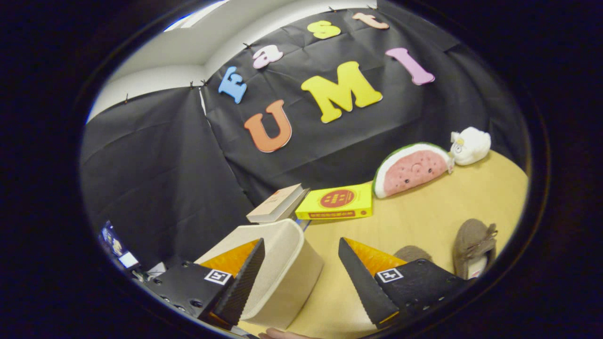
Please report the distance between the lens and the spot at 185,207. about 725 millimetres
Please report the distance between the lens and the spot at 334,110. about 736 millimetres
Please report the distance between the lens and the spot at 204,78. about 1027 millimetres
